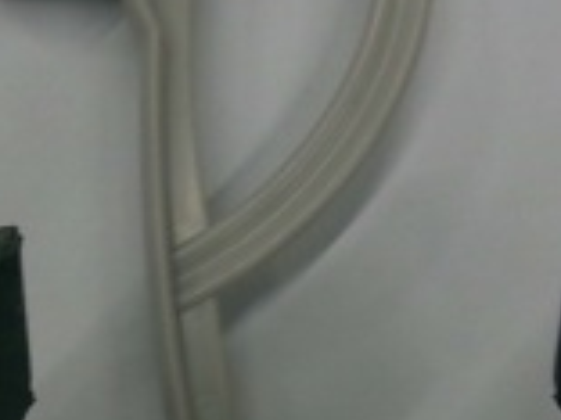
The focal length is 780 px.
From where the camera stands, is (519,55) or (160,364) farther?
(519,55)

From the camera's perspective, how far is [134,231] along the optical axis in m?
0.130

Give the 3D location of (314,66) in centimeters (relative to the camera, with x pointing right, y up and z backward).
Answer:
(0.6, 2.6, -14.0)

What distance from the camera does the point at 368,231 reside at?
0.132 m

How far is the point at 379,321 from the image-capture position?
12.9 cm

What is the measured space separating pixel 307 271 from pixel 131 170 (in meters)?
0.034

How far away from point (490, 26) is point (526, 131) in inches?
0.81

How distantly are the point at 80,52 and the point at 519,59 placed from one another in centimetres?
7.9

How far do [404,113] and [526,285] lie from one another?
0.036 meters

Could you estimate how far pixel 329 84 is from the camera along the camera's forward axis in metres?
0.139

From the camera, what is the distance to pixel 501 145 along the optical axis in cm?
13.8

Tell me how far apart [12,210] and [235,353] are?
45 millimetres

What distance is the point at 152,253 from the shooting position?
0.123 metres

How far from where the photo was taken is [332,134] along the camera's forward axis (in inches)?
5.18

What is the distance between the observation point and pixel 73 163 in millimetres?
132

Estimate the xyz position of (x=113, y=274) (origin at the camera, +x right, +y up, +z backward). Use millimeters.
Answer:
(-28, -11, -127)

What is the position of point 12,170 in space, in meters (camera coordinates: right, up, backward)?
(-0.046, 0.007, -0.130)

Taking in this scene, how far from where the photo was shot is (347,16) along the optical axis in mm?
143

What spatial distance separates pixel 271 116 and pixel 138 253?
3.3 centimetres
